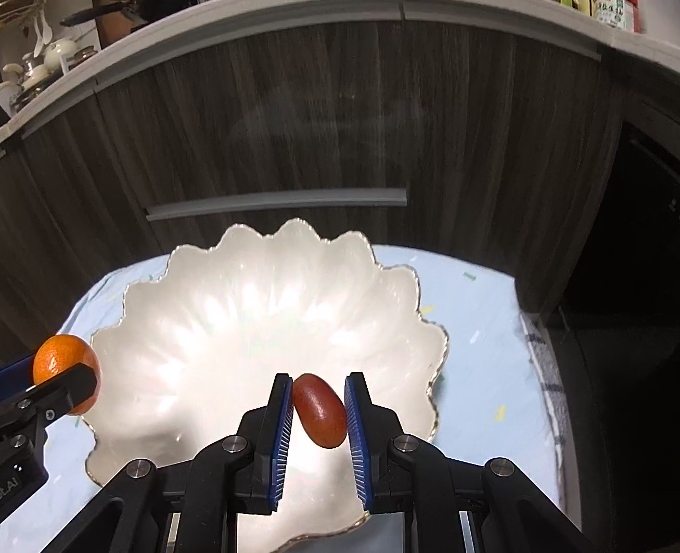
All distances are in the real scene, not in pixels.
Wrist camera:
Prompt: Based on this photo, what's the distance between point (168, 136) and point (379, 156)?
Response: 15.7 inches

Prompt: Say how far point (492, 435) is from point (315, 405).
Response: 6.6 inches

Prompt: How far away from the viewer does point (315, 405) sit?
Response: 4.2 inches

Prompt: Compared with point (336, 213), is point (379, 156) farther from the camera?
Response: no

Prompt: What is the distance between the camera and point (172, 93)?
Response: 17.7 inches

